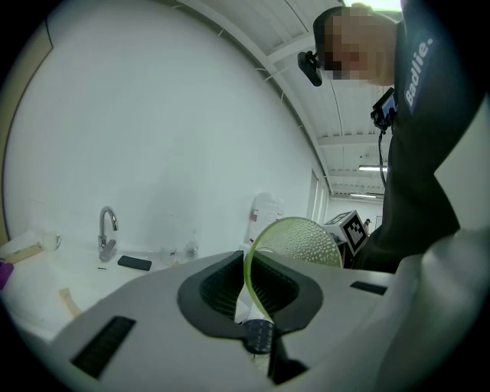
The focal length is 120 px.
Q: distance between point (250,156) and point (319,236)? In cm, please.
It's about 93.7 centimeters.
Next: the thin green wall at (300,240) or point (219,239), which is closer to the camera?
Looks like the thin green wall at (300,240).
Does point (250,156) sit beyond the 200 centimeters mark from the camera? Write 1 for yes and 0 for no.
0
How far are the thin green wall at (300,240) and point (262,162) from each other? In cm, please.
That's roughly 104.6 centimeters.
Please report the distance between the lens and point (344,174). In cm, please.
296.3 centimeters.
